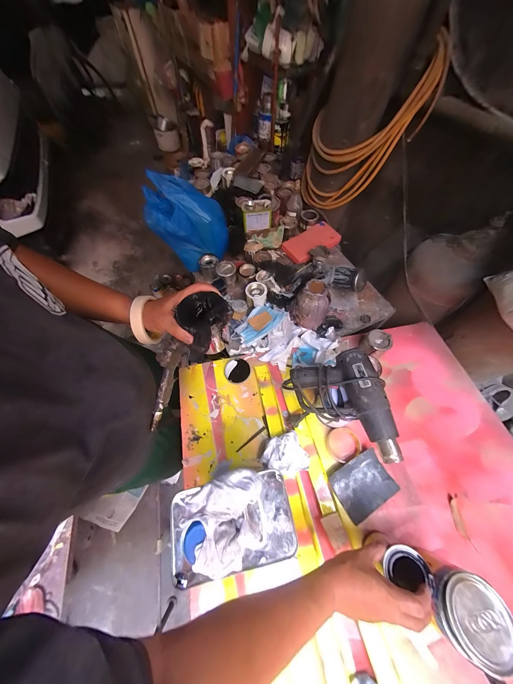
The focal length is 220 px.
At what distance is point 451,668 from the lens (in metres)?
0.397

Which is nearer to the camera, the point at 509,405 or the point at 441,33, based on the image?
the point at 441,33

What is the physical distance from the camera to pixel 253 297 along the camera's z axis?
0.756m

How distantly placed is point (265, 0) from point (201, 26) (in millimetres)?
536

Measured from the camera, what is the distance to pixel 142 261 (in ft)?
6.672

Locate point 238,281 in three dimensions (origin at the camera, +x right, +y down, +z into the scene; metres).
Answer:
(-0.068, -0.227, 0.839)

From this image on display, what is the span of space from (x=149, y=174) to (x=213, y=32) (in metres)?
1.241

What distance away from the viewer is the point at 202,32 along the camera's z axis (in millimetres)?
1178

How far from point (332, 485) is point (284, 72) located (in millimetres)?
1713

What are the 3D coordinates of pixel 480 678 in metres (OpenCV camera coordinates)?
(0.399, 0.601, 0.396)

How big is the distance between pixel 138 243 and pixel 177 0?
1694mm

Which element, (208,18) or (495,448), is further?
(208,18)

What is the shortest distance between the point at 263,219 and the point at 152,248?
168.0cm

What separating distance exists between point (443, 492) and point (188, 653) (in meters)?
0.593

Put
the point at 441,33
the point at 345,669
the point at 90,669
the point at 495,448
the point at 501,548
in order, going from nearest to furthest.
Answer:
the point at 90,669 < the point at 345,669 < the point at 501,548 < the point at 495,448 < the point at 441,33

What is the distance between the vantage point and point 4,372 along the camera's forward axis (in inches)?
7.70

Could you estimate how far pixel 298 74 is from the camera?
1.055 metres

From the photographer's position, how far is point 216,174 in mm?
1072

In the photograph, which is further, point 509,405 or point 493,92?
point 509,405

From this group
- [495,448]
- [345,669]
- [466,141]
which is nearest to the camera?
[345,669]

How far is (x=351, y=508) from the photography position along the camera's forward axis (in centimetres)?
51.0

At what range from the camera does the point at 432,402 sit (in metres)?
0.626

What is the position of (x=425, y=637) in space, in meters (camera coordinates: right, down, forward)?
(0.314, 0.549, 0.413)
